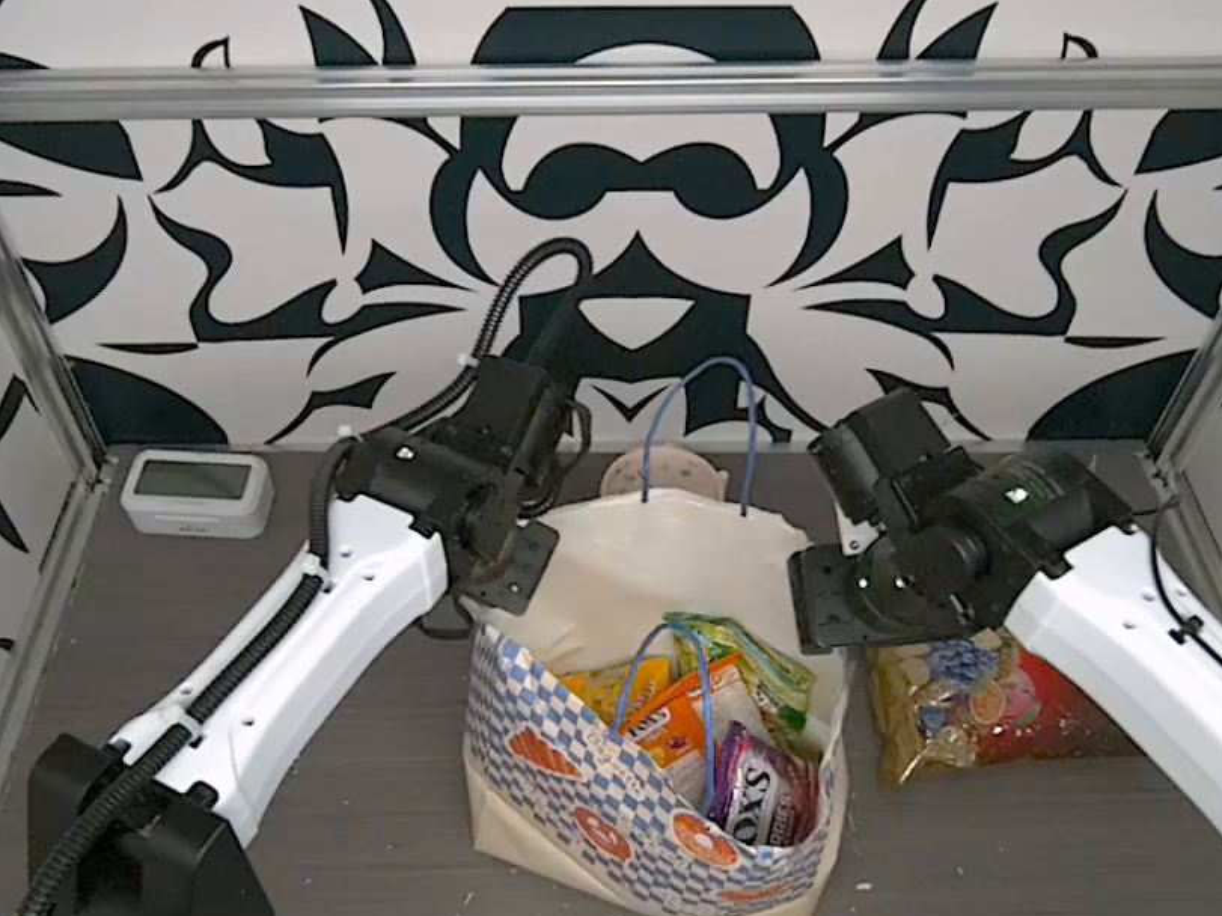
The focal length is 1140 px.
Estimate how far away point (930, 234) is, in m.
1.092
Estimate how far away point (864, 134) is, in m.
1.010
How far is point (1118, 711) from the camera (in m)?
0.521
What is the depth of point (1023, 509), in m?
0.538
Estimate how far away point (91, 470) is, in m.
1.260
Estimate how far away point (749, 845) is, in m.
0.675
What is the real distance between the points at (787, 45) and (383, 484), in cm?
58.3
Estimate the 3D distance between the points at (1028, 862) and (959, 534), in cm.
51.6
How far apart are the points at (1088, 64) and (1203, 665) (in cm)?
67.6
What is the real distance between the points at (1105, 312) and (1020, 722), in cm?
46.3
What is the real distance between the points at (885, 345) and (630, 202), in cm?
31.7
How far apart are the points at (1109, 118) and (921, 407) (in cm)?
55.7
